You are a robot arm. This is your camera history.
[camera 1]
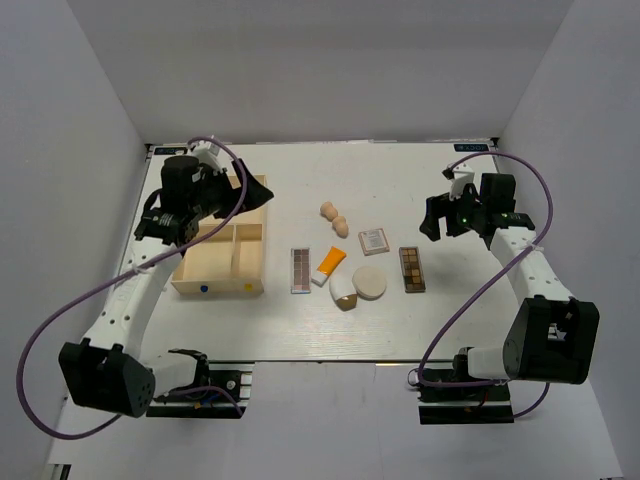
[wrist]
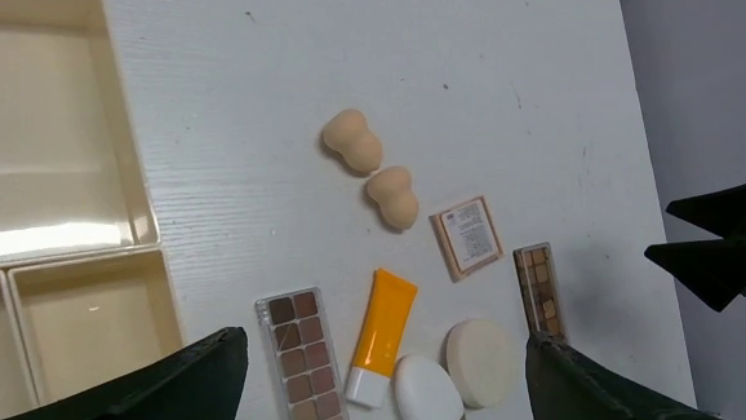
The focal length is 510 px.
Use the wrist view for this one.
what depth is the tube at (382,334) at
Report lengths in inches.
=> 17.1
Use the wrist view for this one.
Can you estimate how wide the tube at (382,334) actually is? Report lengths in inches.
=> 1.5
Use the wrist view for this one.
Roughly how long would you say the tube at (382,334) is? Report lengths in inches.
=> 4.6
